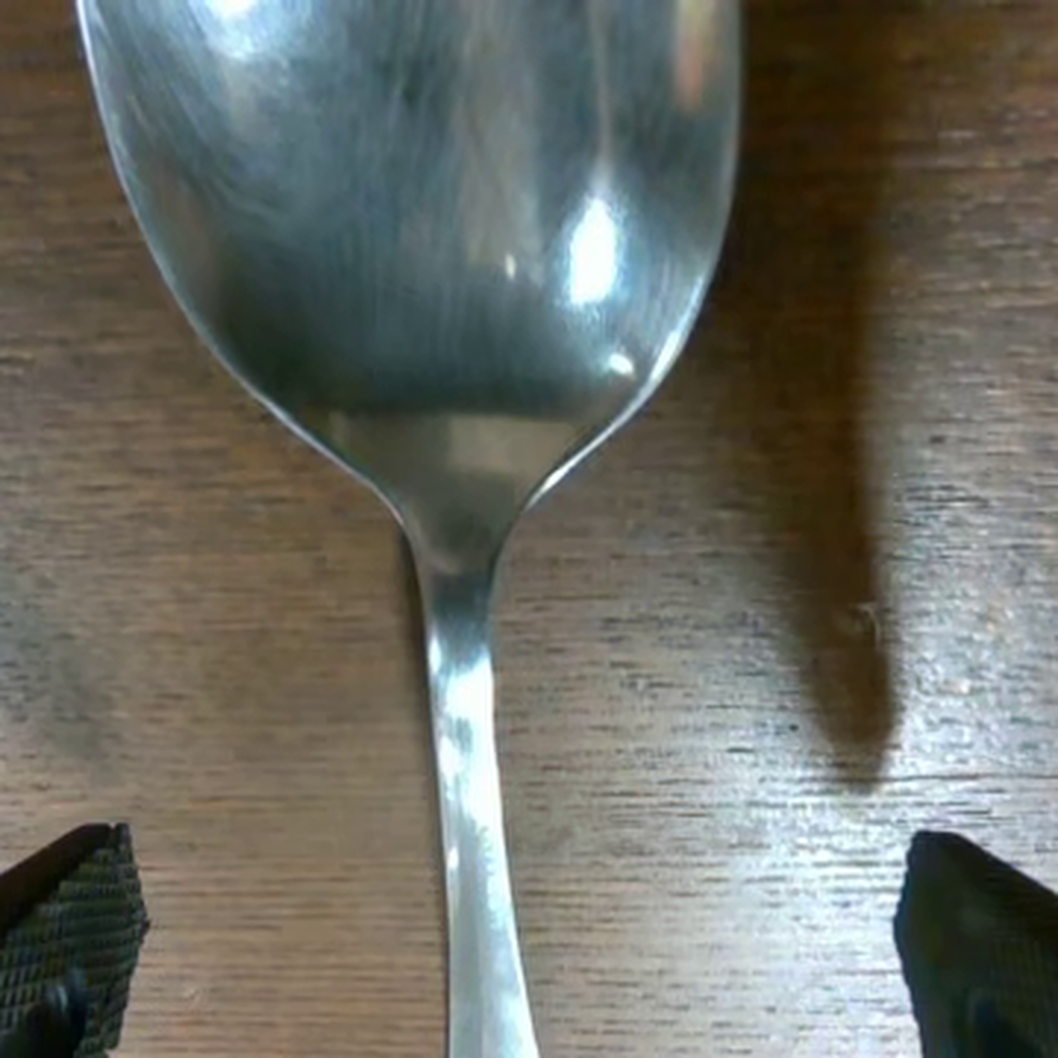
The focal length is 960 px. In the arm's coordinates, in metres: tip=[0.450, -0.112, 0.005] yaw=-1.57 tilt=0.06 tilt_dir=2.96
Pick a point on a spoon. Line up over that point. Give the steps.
Spoon: at (430, 171)
Going straight down, the gripper lands at: (508, 808)
Error right in the image ≈ -0.006 m
Error up in the image ≈ 0.066 m
Image right, in the arm's axes = (cos(yaw), sin(yaw)) = (cos(-1.57), sin(-1.57)) = (0.001, -1.000)
Image up, in the arm's axes = (-sin(yaw), cos(yaw)) = (1.000, 0.001)
Move = error right × image right + error up × image up = -0.006 × (0.001, -1.000) + 0.066 × (1.000, 0.001) = (0.066, 0.006) m
Target = tip + move = (0.450, -0.112) + (0.066, 0.006) = (0.516, -0.106) m
Length of the move = √(0.066² + 0.006²) = 0.066 m
Lined up to begin with (within 0.02 m)? 0.066 ≥ 0.02, so no
